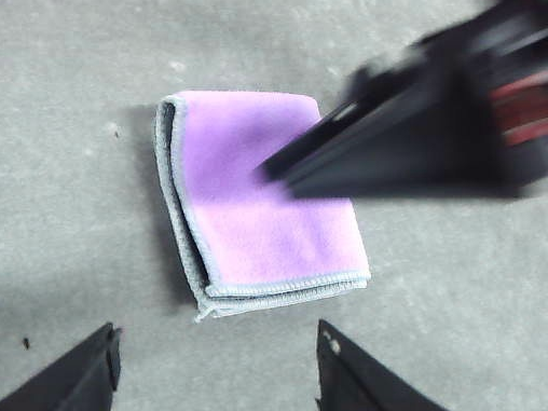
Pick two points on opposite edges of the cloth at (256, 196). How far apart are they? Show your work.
Physical span: about 13.0 cm
Opposite edges: (228, 91), (286, 305)
Span in the image = sqrt((286 - 228)^2 + (305 - 91)^2) = 222 px
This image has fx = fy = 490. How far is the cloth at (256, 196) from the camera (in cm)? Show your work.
Depth = focal length * physical span / span in the image = 490 * 13.0 / 222 = 28.7 cm
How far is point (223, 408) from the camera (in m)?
0.256
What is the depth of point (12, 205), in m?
0.250
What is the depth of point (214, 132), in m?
0.287
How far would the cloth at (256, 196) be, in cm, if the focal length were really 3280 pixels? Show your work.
Depth = focal length * physical span / span in the image = 3280 * 13.0 / 222 = 192.1 cm
